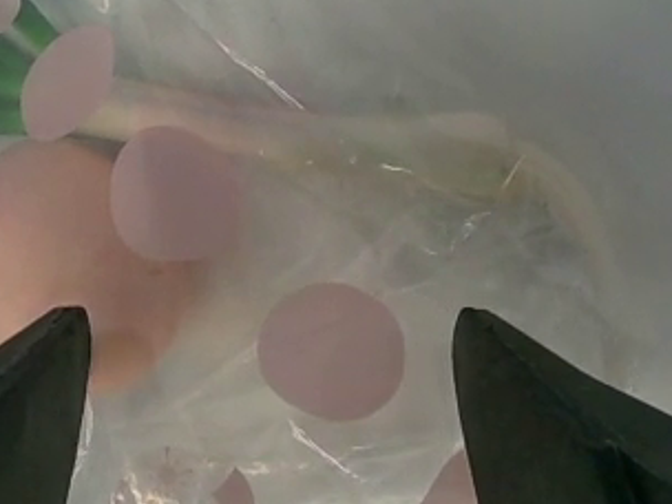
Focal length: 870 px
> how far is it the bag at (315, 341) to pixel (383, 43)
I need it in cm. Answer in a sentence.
I'd say 5.8 centimetres.
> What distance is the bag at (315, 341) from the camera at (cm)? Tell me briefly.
16.8 centimetres or so.
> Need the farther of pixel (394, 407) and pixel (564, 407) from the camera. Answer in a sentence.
Pixel (394, 407) is the more distant one.
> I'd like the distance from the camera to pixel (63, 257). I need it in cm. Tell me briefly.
16.6 centimetres or so.
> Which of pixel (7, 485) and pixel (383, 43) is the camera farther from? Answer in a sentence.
I think pixel (383, 43).
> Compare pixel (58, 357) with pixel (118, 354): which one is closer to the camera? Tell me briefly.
Looks like pixel (58, 357).
